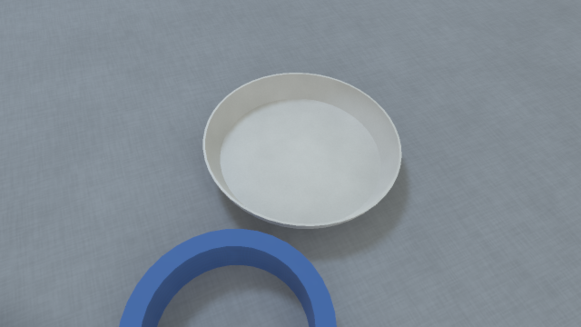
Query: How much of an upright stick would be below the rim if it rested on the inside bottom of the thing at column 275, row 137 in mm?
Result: 17
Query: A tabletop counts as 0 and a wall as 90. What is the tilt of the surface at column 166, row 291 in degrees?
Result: 90
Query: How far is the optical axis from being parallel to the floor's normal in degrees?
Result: 37
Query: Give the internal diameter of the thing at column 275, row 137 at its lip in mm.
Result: 120
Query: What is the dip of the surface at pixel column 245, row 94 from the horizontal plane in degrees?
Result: 68
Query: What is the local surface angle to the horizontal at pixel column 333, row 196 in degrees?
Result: 0
